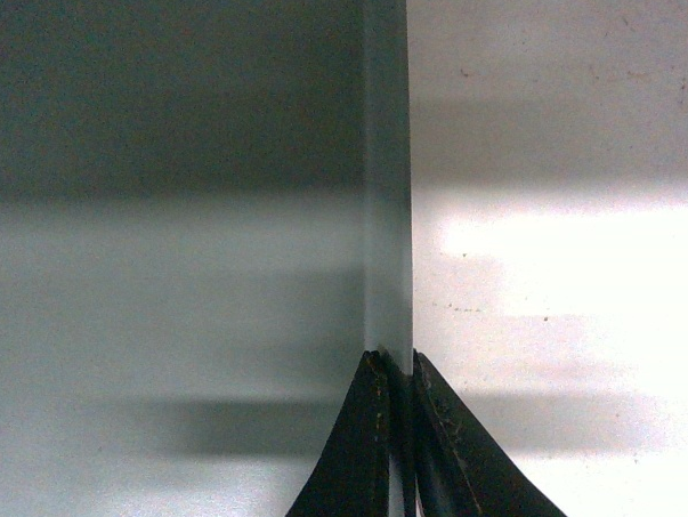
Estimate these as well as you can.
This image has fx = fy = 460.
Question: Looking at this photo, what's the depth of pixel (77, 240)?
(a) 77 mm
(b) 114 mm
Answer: b

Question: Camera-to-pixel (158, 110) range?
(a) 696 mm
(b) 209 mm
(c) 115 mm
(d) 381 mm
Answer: c

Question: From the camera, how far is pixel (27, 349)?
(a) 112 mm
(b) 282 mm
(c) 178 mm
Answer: a

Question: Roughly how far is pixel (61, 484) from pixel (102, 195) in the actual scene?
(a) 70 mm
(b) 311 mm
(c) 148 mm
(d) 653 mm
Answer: a

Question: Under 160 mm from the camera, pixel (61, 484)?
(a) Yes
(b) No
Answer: a

